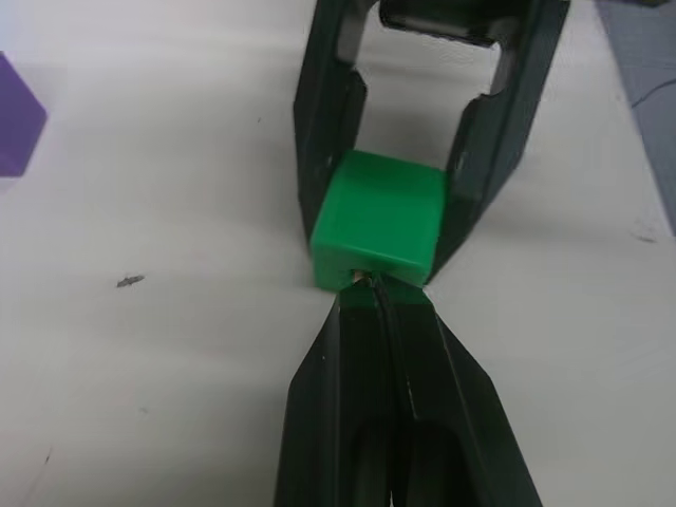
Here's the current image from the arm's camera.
Need to know how much deeper pixel (645,230) is than pixel (34,450). Roughly is fine. 0.04 m, approximately.
Report the depth value at pixel (424,254). Roughly is fine. Close to 0.09 m.
Would pixel (115,442) be more than 0.2 m from the camera in this shot? Answer yes or no. no
